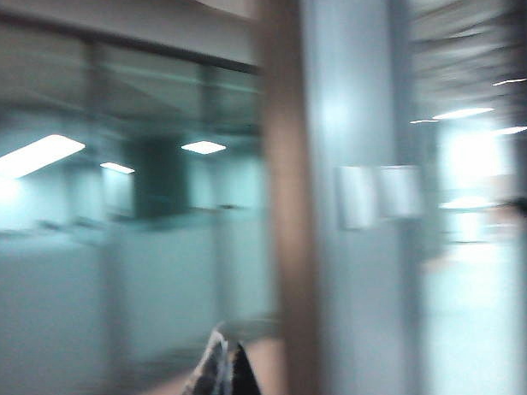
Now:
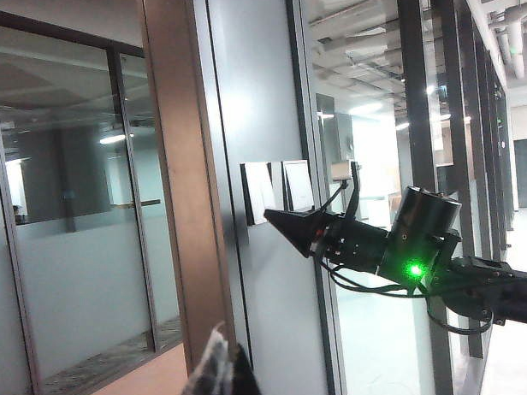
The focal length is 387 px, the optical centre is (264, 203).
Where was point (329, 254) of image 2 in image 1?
moved
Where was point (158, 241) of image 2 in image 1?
[236, 245]
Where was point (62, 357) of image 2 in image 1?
[146, 348]
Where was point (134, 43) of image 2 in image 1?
[227, 56]
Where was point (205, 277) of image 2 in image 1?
[299, 278]
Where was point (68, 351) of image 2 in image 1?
[151, 343]
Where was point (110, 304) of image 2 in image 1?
[190, 302]
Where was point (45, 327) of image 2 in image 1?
[133, 317]
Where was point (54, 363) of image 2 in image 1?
[138, 353]
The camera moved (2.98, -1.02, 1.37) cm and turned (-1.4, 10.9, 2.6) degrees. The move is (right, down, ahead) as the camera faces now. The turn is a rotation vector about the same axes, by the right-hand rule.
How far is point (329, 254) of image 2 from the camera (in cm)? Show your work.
Match in image 1: it moved, so can't triangulate
Depth ≈ 45.5 cm
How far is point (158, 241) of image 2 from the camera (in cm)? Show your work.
Match in image 1: (236, 245)
Lens distortion: small
With the camera's turn undone = (236, 245) rotated by (1.4, -10.9, -2.6) degrees = (162, 240)
Parallax in x = 162 - 158 = 4 px, too small to triangulate
Depth ≈ 357.0 cm
